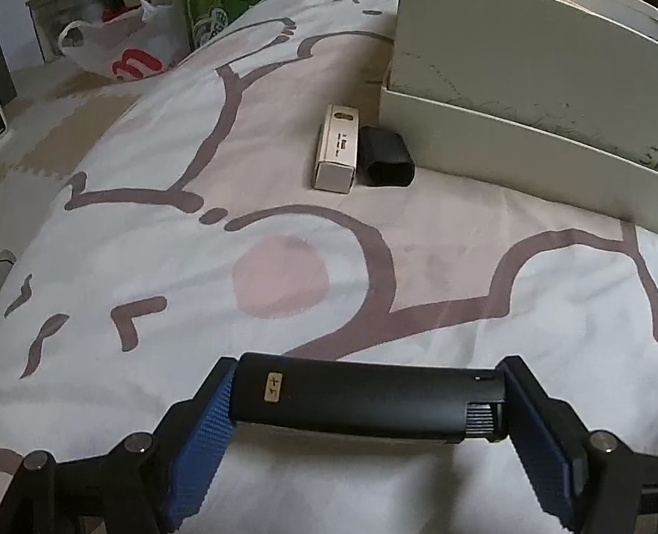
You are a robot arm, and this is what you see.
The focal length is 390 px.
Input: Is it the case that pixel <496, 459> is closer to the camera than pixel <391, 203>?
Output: yes
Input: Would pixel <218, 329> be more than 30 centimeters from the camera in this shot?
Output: no
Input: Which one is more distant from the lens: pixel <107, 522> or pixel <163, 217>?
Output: pixel <163, 217>
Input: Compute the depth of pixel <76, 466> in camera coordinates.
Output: approx. 6.9 centimeters
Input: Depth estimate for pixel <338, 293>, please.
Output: approx. 16.3 centimeters
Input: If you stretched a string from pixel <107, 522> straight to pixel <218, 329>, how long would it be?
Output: approx. 10.3 centimeters
